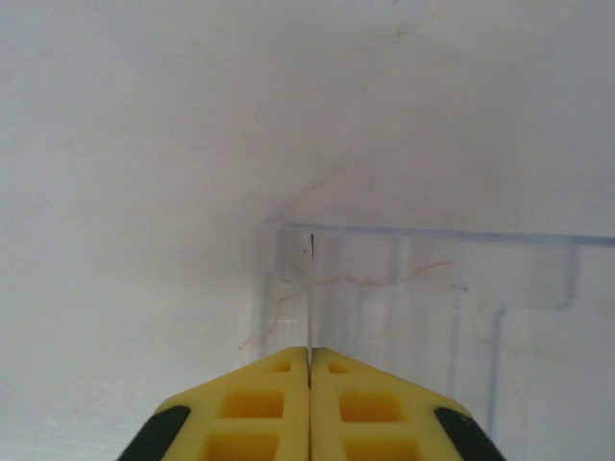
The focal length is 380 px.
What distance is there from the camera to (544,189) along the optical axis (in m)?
0.145

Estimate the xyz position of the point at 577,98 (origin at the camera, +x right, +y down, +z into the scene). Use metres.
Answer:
(0.106, -0.052, 0.147)

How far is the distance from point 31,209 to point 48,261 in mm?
18

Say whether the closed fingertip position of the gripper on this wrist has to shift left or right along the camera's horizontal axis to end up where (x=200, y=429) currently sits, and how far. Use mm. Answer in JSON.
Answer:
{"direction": "left", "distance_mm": 18}

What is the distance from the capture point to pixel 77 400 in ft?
0.412

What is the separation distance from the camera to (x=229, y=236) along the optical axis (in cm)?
13.1

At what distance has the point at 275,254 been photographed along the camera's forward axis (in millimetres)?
133

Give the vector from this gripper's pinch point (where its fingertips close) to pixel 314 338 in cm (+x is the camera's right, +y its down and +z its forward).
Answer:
(0.2, 0.4, 3.9)

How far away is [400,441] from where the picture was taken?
0.059m

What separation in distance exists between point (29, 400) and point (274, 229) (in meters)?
0.099

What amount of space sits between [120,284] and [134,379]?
0.033 meters

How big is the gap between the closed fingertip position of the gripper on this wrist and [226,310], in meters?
0.048

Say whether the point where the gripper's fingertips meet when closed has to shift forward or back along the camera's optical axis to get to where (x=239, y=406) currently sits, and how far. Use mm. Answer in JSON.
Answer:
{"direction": "back", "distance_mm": 22}

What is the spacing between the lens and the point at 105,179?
0.410 feet

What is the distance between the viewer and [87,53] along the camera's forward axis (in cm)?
12.4

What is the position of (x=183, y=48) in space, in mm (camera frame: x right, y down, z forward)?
(-42, -62, 127)

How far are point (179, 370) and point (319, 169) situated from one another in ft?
0.280

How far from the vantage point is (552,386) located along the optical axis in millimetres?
148

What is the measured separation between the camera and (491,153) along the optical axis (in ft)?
0.467

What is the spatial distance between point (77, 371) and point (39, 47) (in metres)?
0.107

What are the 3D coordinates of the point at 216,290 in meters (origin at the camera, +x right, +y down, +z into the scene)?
(-0.031, 0.021, 0.131)

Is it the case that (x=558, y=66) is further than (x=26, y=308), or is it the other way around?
(x=558, y=66)

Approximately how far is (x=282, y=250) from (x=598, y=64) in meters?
0.144
